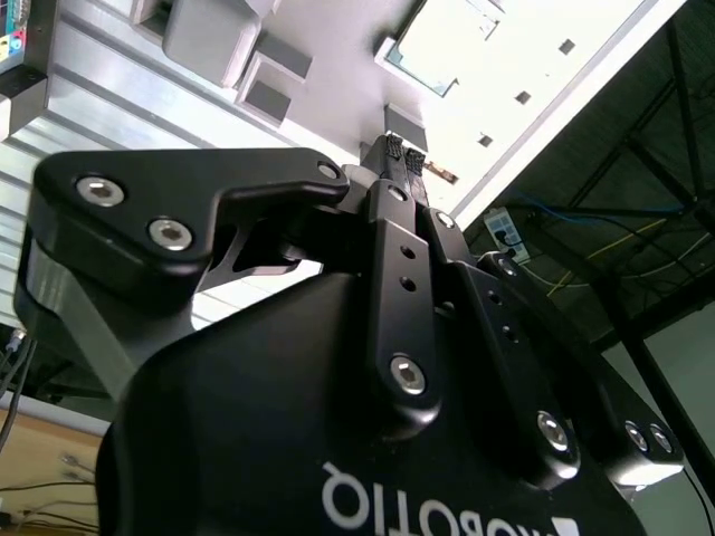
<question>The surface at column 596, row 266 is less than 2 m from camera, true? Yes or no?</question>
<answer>Yes</answer>
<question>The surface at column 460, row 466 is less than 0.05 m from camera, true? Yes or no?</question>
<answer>No</answer>
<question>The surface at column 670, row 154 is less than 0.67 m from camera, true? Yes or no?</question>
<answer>No</answer>
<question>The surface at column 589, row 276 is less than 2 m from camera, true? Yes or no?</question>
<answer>Yes</answer>
